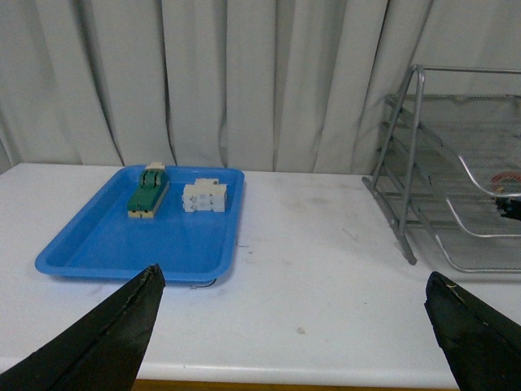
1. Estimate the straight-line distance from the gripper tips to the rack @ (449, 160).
The distance separating the rack @ (449, 160) from the fingertips is 38.3 centimeters.
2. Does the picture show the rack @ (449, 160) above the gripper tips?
Yes.
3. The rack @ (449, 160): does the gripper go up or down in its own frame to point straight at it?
To aim directly at the rack @ (449, 160), the end effector must shift, in its own frame, down.
